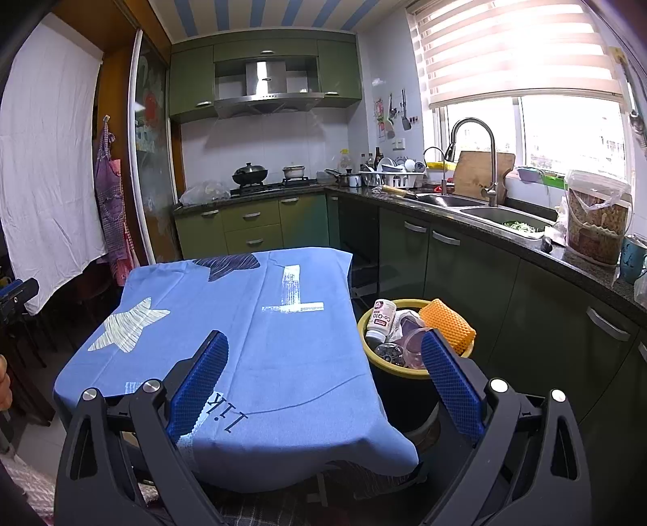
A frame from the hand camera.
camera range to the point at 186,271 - 0.68 m
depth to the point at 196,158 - 2.13 m
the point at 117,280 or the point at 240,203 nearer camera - The point at 117,280
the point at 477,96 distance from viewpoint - 1.01 m
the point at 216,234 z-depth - 1.92 m
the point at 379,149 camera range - 2.08 m
